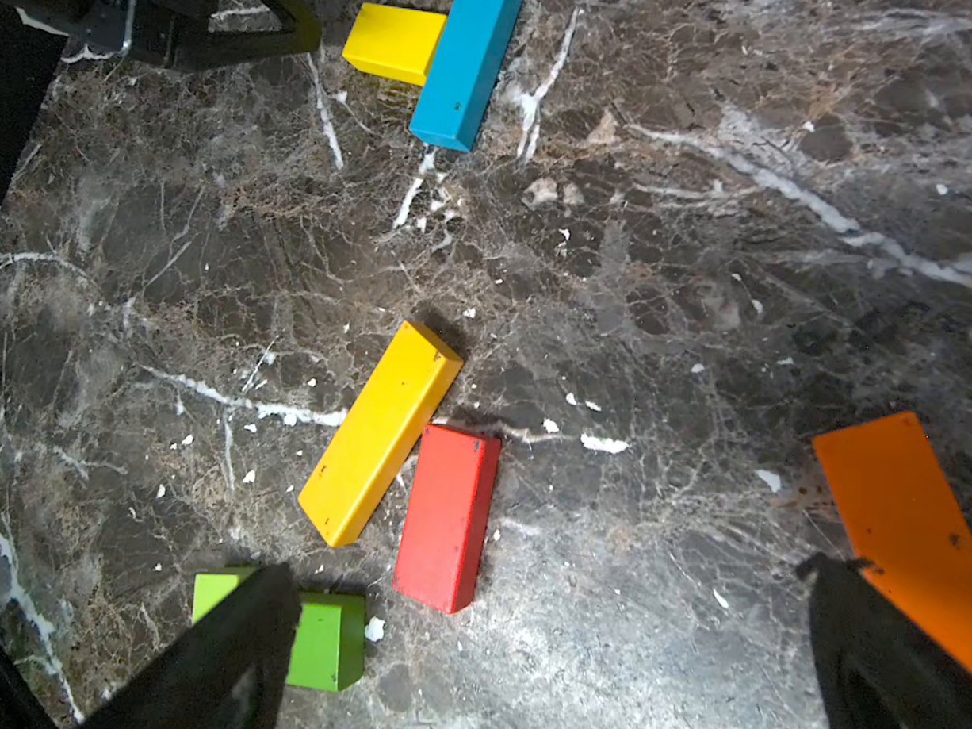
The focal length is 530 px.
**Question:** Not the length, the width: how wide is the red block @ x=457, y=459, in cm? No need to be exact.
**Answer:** 3 centimetres

